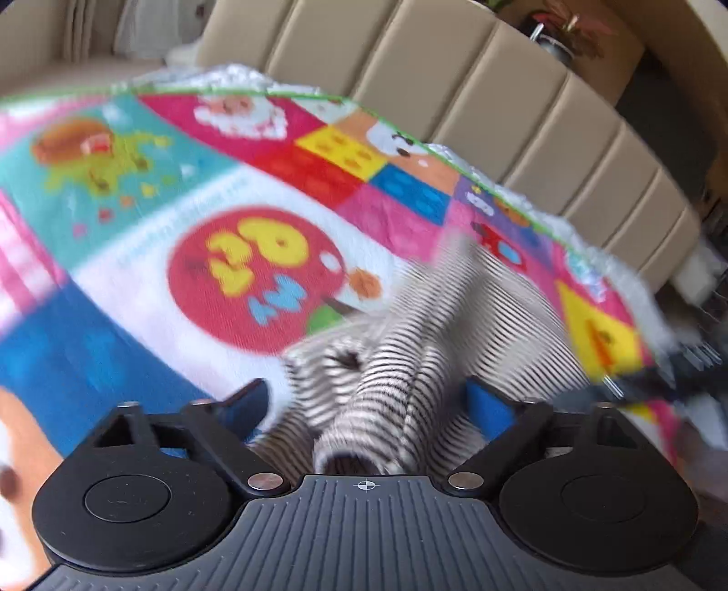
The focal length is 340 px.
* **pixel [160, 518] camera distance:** 45 millimeters
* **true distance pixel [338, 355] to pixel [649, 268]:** 1100 millimeters
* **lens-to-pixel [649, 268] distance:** 781 millimeters
